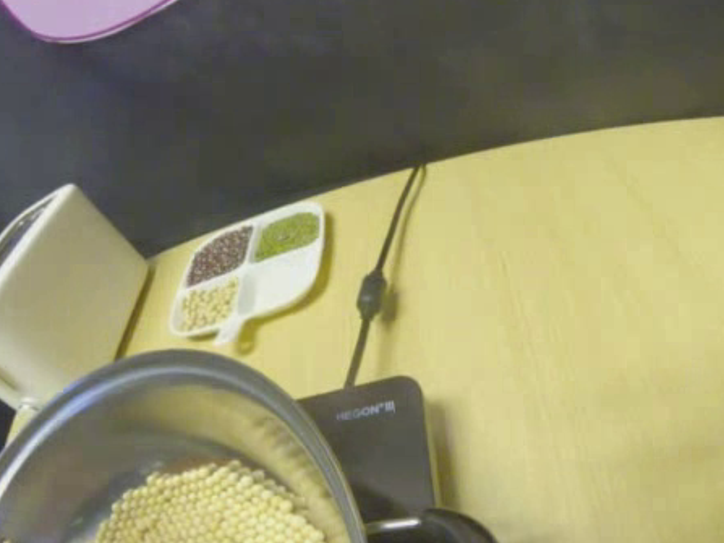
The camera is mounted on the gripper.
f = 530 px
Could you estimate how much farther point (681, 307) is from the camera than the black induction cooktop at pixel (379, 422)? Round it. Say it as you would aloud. five centimetres
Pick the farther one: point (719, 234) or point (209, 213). point (209, 213)
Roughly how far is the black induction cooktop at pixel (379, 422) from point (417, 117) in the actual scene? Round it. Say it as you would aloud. thirty-seven centimetres
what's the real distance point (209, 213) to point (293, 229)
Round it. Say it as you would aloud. thirteen centimetres
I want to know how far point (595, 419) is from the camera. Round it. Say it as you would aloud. twenty-seven centimetres
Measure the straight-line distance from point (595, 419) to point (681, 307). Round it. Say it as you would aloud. twelve centimetres
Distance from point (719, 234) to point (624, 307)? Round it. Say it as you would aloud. twelve centimetres
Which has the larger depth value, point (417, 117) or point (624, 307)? point (417, 117)
